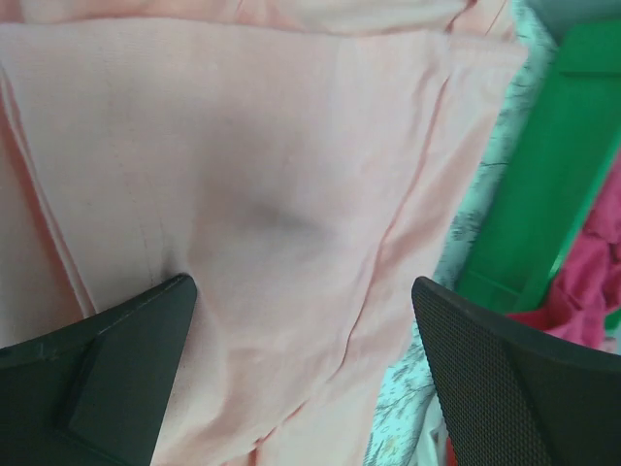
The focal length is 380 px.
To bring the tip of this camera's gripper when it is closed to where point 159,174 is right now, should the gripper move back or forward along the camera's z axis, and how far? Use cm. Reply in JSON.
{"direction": "back", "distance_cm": 2.5}

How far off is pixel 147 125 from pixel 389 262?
0.502 ft

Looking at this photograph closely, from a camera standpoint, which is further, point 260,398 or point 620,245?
point 620,245

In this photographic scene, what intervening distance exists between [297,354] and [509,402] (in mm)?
131

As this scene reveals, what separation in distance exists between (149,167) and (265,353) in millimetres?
103

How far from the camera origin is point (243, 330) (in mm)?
167

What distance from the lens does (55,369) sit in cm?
6.9

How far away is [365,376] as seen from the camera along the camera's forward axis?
0.25m

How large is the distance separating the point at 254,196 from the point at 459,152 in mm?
140

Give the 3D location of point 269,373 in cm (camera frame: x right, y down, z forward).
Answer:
(-1.7, 6.7, 18.7)

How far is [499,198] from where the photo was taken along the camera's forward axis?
27.8 cm

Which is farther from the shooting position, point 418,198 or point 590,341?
point 590,341

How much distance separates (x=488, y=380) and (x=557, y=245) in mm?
199

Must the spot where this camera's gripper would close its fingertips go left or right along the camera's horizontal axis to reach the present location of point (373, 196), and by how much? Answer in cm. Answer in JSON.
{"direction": "right", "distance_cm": 3.7}

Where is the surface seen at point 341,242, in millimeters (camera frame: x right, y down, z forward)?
(18, 3, 183)

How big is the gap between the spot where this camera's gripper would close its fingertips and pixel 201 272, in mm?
38

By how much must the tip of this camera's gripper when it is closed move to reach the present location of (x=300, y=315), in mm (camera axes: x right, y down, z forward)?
(0, 20, 38)

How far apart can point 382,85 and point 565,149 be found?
0.506 ft

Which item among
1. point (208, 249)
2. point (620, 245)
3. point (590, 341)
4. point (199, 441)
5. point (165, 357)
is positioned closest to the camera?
point (165, 357)

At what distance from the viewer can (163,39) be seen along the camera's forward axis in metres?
0.11

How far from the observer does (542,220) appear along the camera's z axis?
252 mm

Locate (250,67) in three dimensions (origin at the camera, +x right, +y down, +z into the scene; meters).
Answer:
(-0.018, -0.058, 0.129)

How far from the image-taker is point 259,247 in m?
0.16

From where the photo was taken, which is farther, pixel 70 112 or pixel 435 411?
pixel 435 411

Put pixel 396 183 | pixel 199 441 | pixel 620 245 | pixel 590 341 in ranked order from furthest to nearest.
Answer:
pixel 620 245 → pixel 590 341 → pixel 396 183 → pixel 199 441

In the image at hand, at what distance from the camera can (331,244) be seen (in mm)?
180

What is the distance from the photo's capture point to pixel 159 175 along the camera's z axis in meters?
0.12
